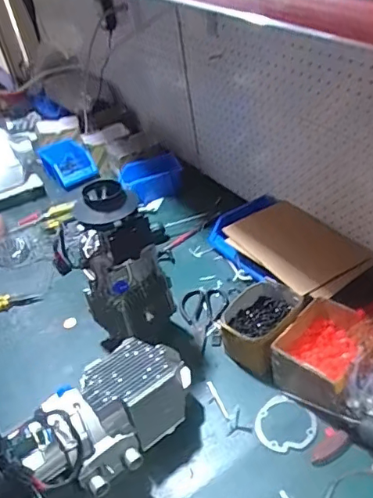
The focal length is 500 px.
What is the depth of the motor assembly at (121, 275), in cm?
89.3
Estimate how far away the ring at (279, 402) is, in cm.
83.6
